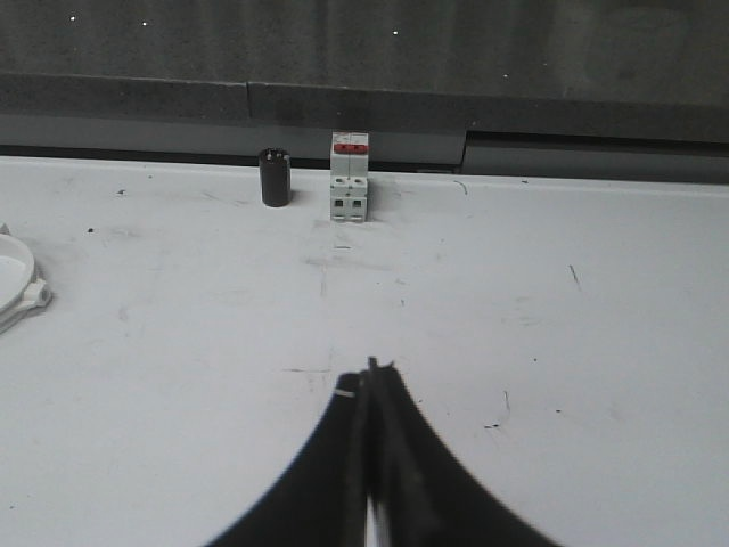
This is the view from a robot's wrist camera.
- depth to the point at column 653, row 433: 38 centimeters
- the point at column 218, row 522 vs the point at column 43, row 140 nearer camera: the point at column 218, row 522
- the point at column 431, row 203–the point at column 633, row 228 distance: 20 centimeters
- the point at column 633, row 228 z-depth: 56 centimeters
- range to the point at column 431, row 203: 58 centimeters
